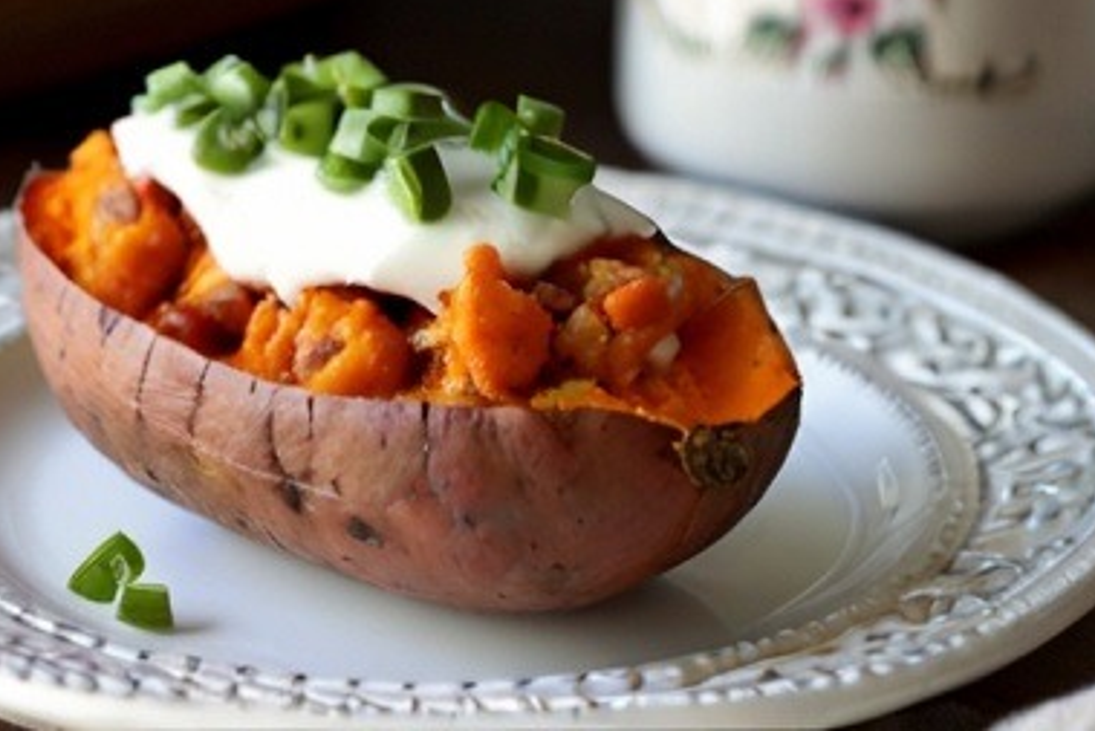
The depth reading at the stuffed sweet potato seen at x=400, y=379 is 26.0 inches.
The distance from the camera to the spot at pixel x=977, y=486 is 28.1 inches.
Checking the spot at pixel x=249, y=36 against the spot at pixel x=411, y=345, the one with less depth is the spot at pixel x=411, y=345.
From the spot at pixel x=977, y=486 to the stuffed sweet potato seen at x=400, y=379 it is 4.1 inches.
